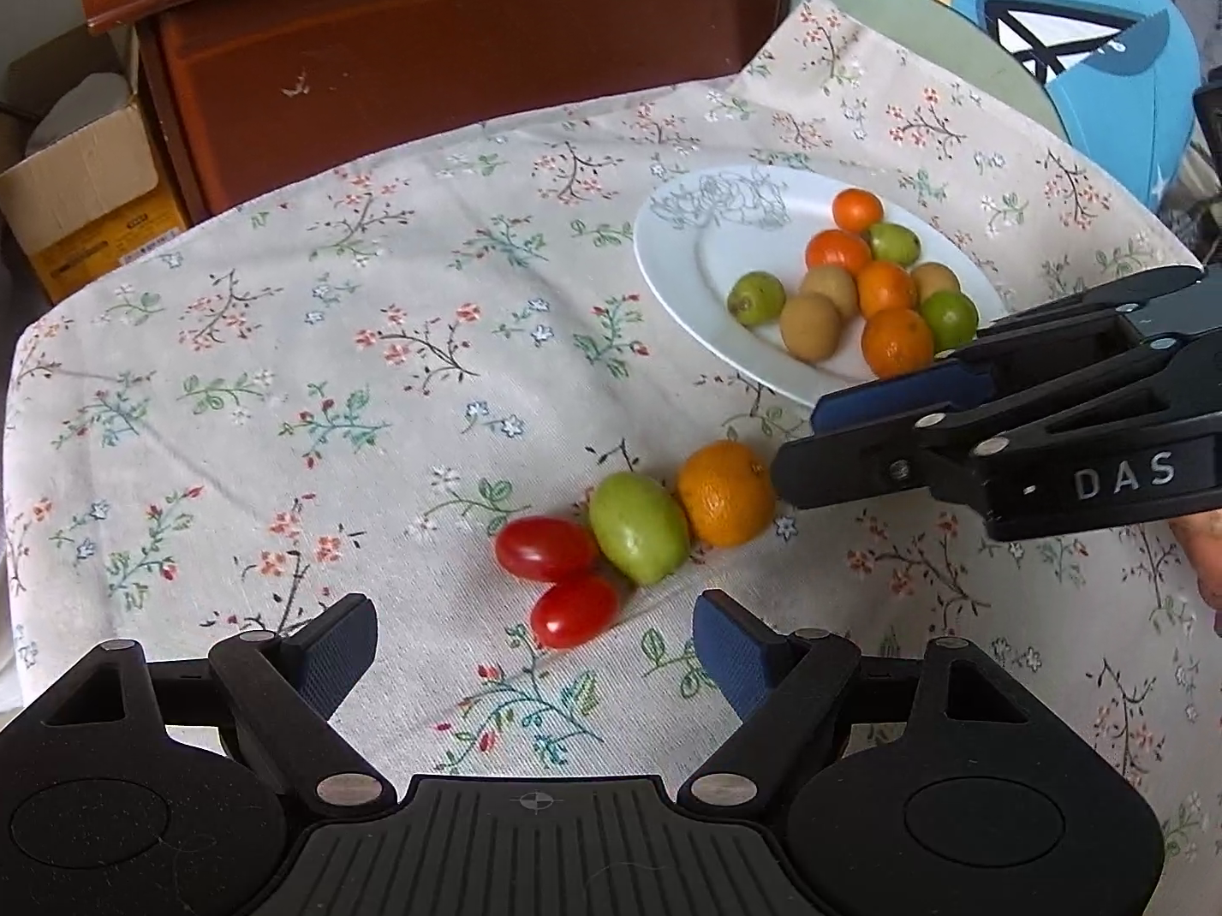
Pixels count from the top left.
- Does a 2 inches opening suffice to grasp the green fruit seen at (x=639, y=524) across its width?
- Yes
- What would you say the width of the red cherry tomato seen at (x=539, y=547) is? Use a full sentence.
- The red cherry tomato seen at (x=539, y=547) has a width of 2.0 centimetres.
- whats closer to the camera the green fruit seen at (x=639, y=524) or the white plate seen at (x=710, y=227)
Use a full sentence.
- Between the green fruit seen at (x=639, y=524) and the white plate seen at (x=710, y=227), the one that comes first in depth is the green fruit.
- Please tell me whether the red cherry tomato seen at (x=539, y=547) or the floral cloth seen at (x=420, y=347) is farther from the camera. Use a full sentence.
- Ranking the red cherry tomato seen at (x=539, y=547) and the floral cloth seen at (x=420, y=347) by depth, the farther comes out as the floral cloth.
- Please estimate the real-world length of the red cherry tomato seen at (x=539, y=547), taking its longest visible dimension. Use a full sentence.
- In real life, the red cherry tomato seen at (x=539, y=547) is about 3.1 centimetres long.
